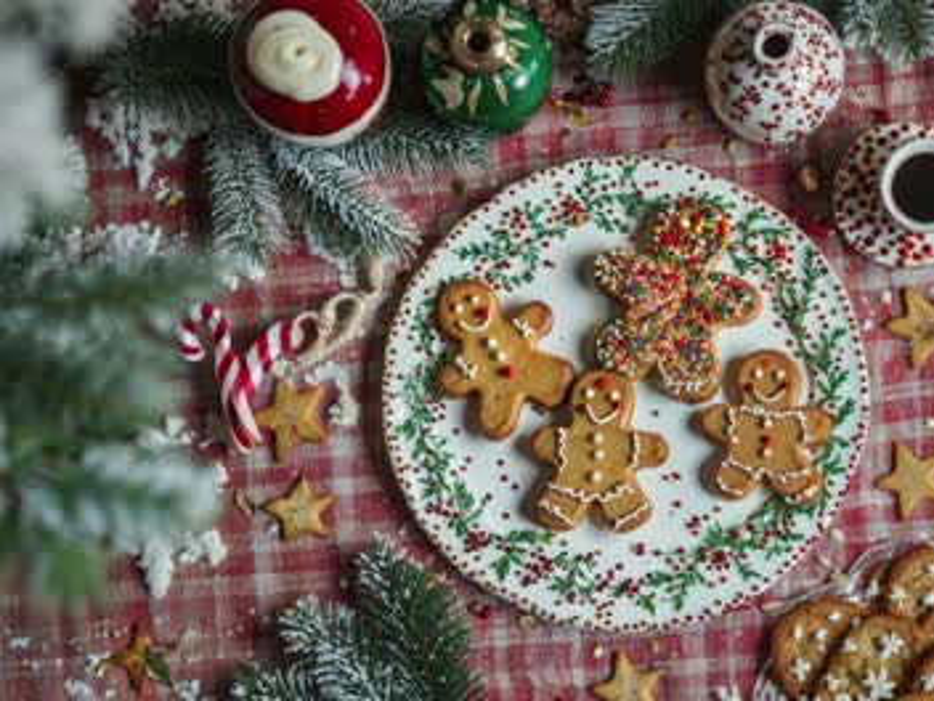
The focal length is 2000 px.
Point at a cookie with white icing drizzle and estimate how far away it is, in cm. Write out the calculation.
Pixel: (497, 357)
Opposite edges: (455, 282), (524, 404)
Size in the image = sqrt((524 - 455)^2 + (404 - 282)^2) = 140 px
Real size ≈ 8.0 cm
Depth = focal length * real size / size in the image = 2000 * 8.0 / 140 = 114.3 cm
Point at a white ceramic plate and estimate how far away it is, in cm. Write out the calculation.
Pixel: (685, 513)
Opposite edges: (595, 625), (643, 163)
Size in the image = sqrt((643 - 595)^2 + (625 - 163)^2) = 464 px
Real size ≈ 26.6 cm
Depth = focal length * real size / size in the image = 2000 * 26.6 / 464 = 114.7 cm
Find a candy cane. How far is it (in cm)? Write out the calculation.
Pixel: (237, 367)
Opposite edges: (210, 304), (261, 442)
Size in the image = sqrt((261 - 210)^2 + (442 - 304)^2) = 147 px
Real size ≈ 8.3 cm
Depth = focal length * real size / size in the image = 2000 * 8.3 / 147 = 112.9 cm
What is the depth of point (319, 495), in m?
1.155
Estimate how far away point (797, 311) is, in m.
1.149
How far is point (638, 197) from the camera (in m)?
1.154
